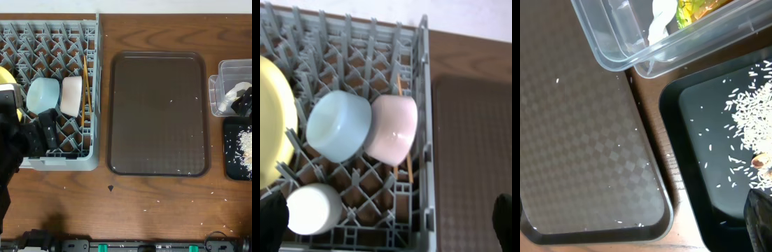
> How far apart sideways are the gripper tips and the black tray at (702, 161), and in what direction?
Right by 7.9 centimeters.
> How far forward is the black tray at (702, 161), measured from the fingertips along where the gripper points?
Approximately 14.0 centimeters.
